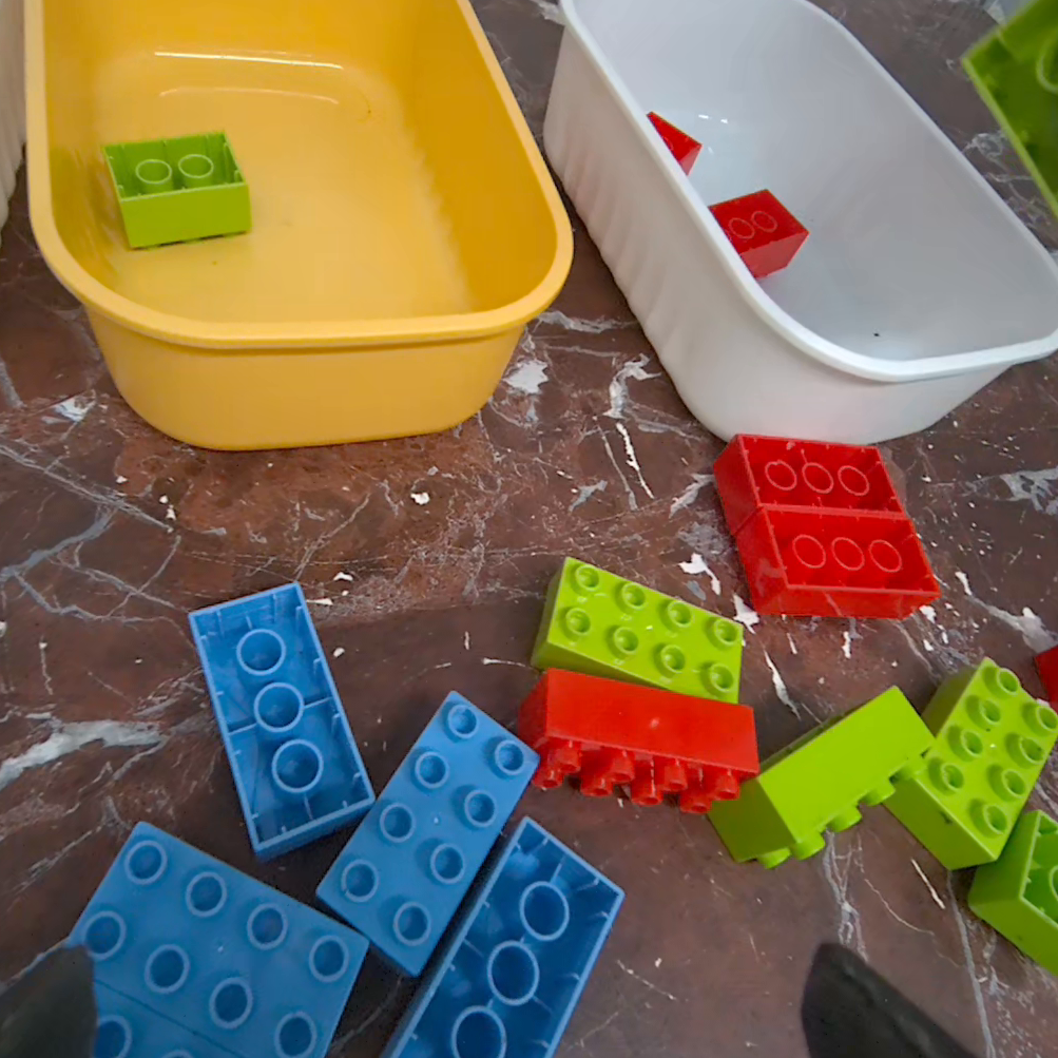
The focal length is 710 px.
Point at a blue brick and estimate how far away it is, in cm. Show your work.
Position in the image: (488, 1014)
Edges: (444, 950), (567, 1019)
Apparent size = √((567 − 444)² + (1019 − 950)²) = 141 px
True size ≈ 3.3 cm
Depth = focal length × true size ÷ apparent size = 710 × 3.3 ÷ 141 = 16.6 cm
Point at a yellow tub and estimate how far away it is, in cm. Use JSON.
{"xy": [327, 328], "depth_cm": 19.7}
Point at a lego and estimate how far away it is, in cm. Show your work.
Position in the image: (411, 860)
Edges: (365, 936), (502, 727)
Apparent size = √((502 − 365)² + (936 − 727)²) = 250 px
True size ≈ 6.3 cm
Depth = focal length × true size ÷ apparent size = 710 × 6.3 ÷ 250 = 17.9 cm
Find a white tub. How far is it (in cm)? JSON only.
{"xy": [918, 296], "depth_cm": 34.4}
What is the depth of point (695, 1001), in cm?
20.1
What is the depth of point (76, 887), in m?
0.183
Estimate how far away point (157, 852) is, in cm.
17.1
